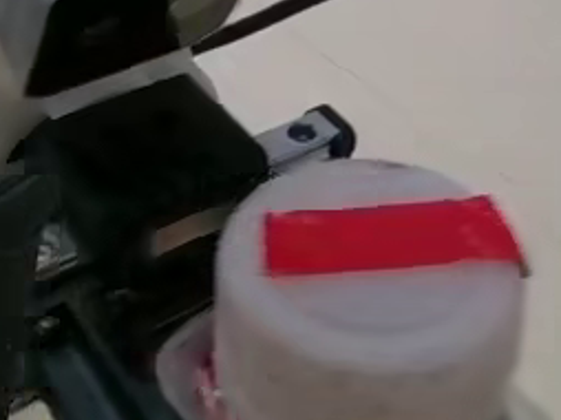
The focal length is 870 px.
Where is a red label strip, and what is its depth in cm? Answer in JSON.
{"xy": [436, 231], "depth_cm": 10.9}
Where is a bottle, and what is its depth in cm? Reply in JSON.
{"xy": [347, 368], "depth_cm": 9.8}
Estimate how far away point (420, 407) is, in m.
0.101
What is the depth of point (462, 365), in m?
0.100
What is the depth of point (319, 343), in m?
0.100
